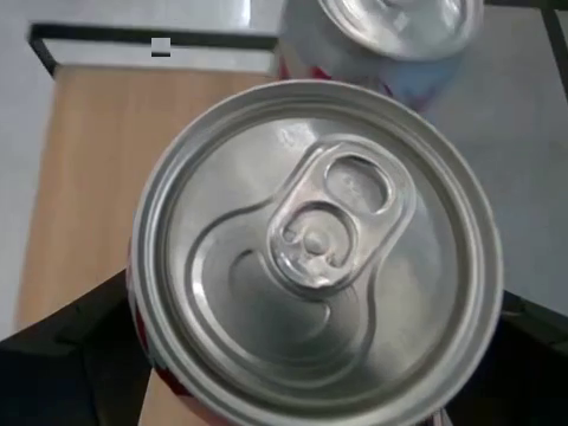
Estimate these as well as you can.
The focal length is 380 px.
Q1. What is the depth value of point [60, 401]?
A1. 51 millimeters

Q2. How far is point [392, 159] from where the picture was taken?
A2. 76 millimeters

Q3. From where this photo was taken, how far away is point [5, 389]?
A3. 40 millimeters

Q4. Let me know the depth of point [53, 26].
A4. 199 millimeters

Q5. Can you measure point [361, 336] to point [392, 159]?
A5. 33 millimeters

Q6. Distance between point [5, 389] and point [79, 315] please
A6. 27 millimeters

Q7. Estimate the camera's range to point [361, 336].
A7. 68 millimeters

Q8. What's the camera depth reading for point [79, 315]?
A8. 66 millimeters

